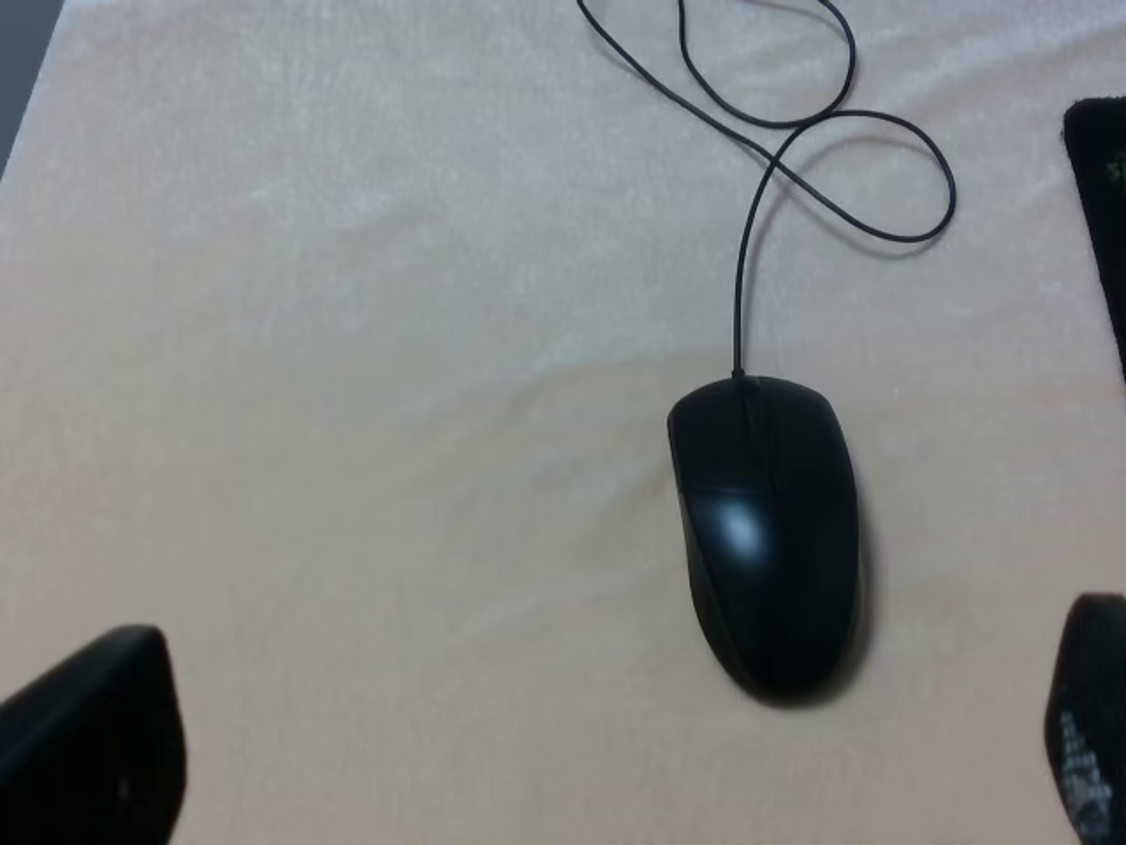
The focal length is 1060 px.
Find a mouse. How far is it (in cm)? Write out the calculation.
Location: (760, 453)
Edge pixels: (750, 377), (795, 699)
Span in the image = √((795 - 750)² + (699 - 377)²) = 325 px
Physical span ≈ 10.9 cm
Distance = focal length · physical span / span in the image = 1060 · 10.9 / 325 = 35.6 cm
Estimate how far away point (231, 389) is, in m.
0.40
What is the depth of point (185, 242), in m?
0.43
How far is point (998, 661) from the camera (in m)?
0.34
